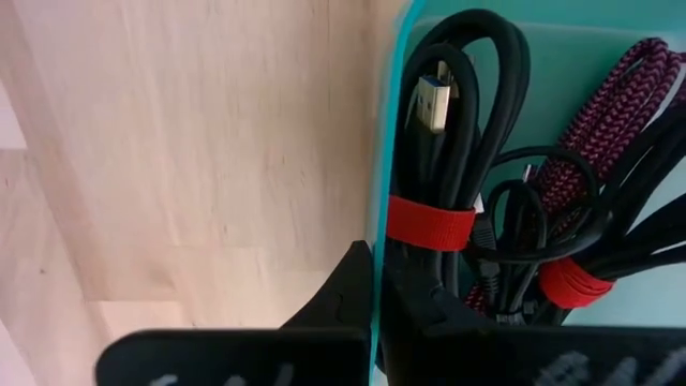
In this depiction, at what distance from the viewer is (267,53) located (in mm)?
125

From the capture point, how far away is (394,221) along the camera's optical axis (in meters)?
0.102

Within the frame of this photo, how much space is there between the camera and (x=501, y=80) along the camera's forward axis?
91 mm

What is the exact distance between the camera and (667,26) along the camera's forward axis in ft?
0.390

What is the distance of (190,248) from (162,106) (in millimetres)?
63

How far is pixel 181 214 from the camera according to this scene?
0.151 metres

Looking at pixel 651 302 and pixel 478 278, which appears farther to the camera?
pixel 651 302

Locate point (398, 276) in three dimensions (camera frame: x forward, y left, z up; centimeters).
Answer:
(8.0, -1.3, -1.9)

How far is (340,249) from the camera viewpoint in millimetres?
159

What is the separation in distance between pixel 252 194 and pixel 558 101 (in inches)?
4.92

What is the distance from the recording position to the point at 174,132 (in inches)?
5.38

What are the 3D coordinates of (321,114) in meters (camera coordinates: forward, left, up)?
(0.134, 0.008, 0.031)

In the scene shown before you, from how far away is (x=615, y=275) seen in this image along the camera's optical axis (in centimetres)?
11.9

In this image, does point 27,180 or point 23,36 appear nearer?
point 23,36

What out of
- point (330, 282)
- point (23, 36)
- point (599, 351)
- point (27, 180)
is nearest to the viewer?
point (599, 351)

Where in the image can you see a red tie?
(431, 224)

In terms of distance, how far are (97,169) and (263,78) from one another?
8.0cm

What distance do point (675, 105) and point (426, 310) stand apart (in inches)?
4.54
